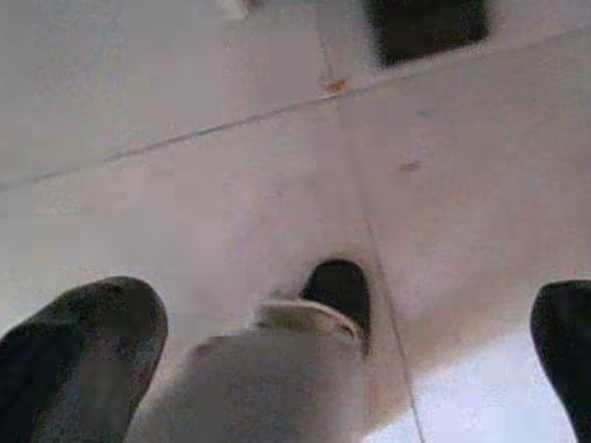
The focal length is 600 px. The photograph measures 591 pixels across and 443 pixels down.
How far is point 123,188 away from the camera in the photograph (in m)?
0.651

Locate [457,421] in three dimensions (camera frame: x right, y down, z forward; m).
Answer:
(0.166, 0.205, 0.601)

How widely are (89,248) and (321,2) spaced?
359mm

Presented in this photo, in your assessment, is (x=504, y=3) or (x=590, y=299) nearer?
(x=590, y=299)

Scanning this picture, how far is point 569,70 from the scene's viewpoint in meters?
0.560

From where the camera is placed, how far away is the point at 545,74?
0.565 meters

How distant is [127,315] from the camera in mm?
82

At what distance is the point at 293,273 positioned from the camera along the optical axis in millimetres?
623

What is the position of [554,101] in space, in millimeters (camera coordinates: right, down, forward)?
(248, -115, 565)

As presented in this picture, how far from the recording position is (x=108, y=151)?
650 mm

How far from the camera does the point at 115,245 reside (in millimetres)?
659

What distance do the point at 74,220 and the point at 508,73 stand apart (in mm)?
478

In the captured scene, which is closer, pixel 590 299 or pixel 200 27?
pixel 590 299

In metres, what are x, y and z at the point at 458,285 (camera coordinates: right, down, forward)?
(0.164, 0.065, 0.594)

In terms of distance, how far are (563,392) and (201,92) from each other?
575 millimetres

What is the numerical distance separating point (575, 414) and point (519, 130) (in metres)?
0.530

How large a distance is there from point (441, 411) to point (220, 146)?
0.355 meters

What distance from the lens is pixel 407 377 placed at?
23.98 inches

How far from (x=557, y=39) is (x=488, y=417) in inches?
14.83

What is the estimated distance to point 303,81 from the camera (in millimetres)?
607
